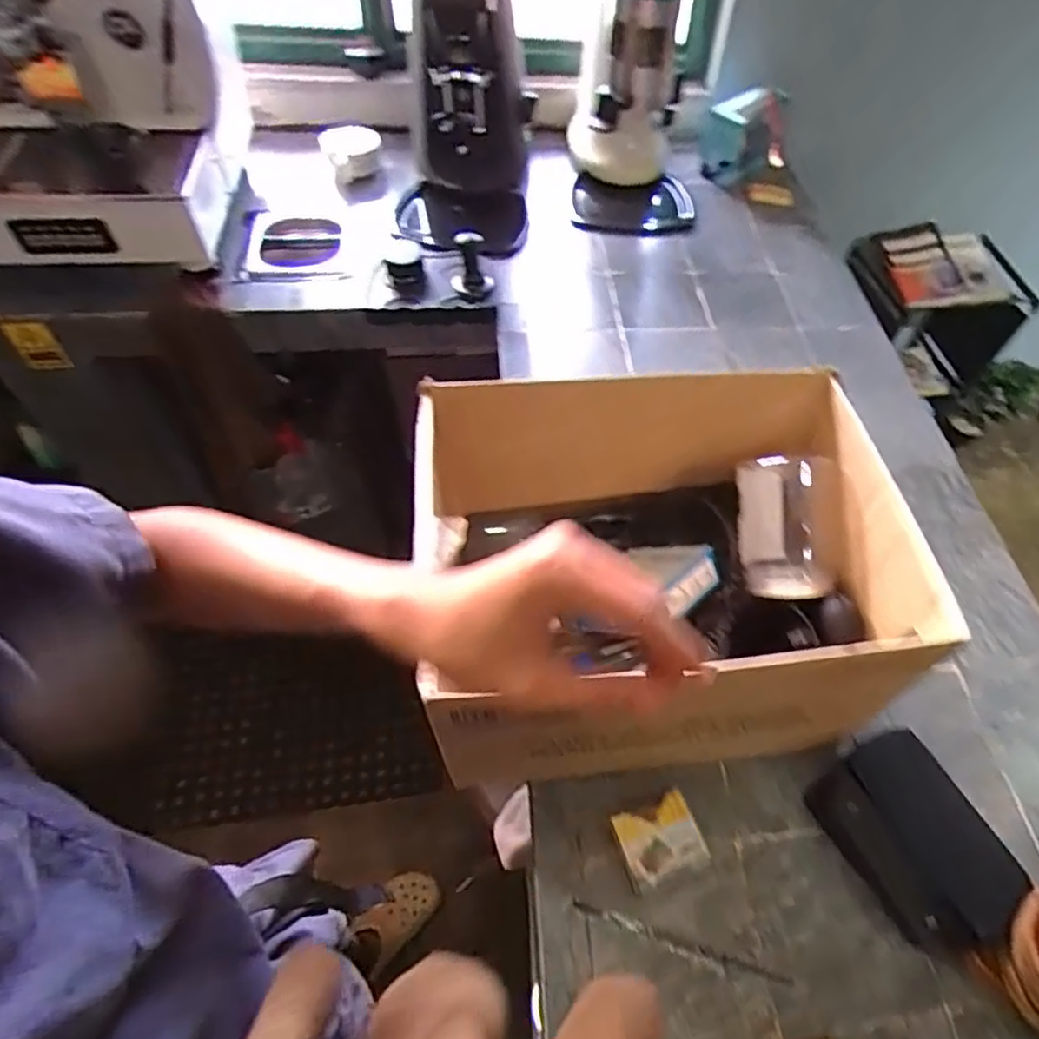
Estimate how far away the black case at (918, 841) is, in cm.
60.6
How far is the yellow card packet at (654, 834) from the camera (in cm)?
60.2
